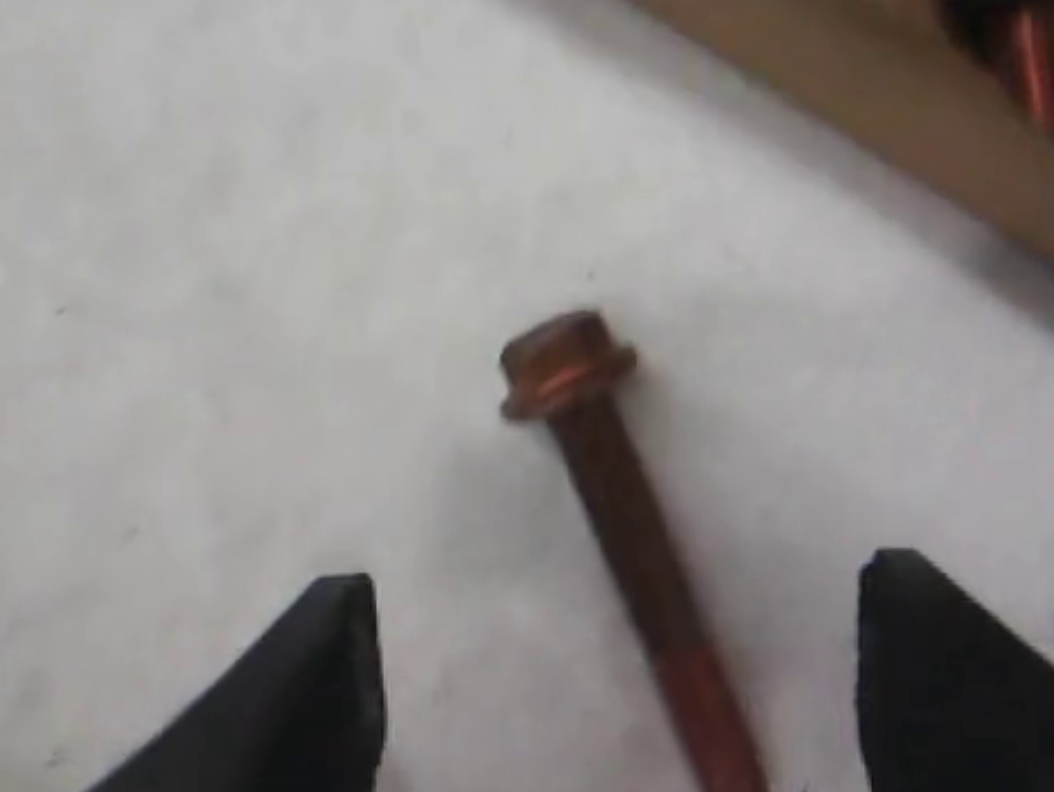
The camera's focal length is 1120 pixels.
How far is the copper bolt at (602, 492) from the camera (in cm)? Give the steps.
Physical size ≈ 7.2 cm
Edges: (549, 320), (689, 769)
Size in the image = √((689 − 549)² + (769 − 320)²) = 470 px
Depth = focal length × physical size / size in the image = 1120 × 7.2 / 470 = 17.2 cm
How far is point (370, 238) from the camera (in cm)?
16.4
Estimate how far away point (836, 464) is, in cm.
16.9
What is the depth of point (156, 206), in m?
0.162
